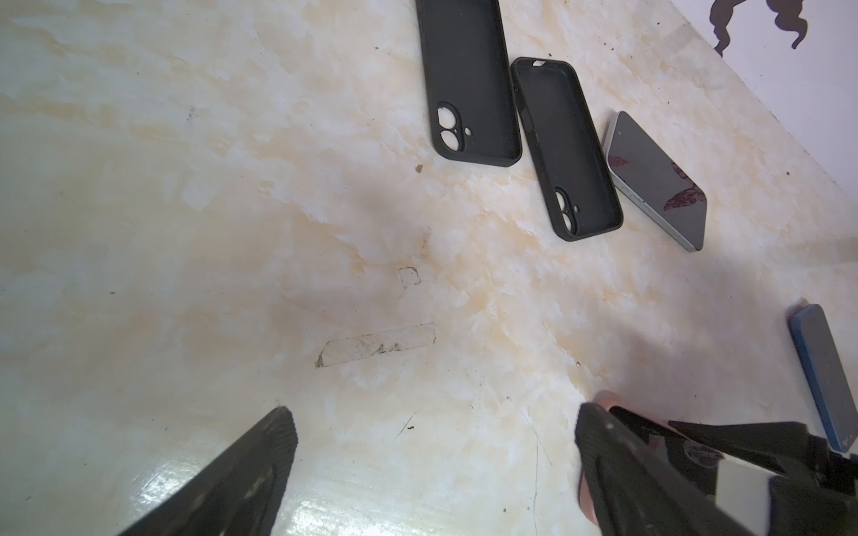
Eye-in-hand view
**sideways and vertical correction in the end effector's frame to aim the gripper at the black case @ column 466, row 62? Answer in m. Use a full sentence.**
Aligning the claw with the black case @ column 466, row 62 in the gripper frame takes 0.028 metres to the right and 0.109 metres up.

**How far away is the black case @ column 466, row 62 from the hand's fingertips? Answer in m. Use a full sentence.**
Measured from the fingertips, the black case @ column 466, row 62 is 0.236 metres away.

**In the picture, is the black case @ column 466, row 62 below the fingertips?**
No.

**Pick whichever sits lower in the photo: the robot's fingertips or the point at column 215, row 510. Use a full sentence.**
In the photo, the point at column 215, row 510 appears lower than the robot's fingertips.

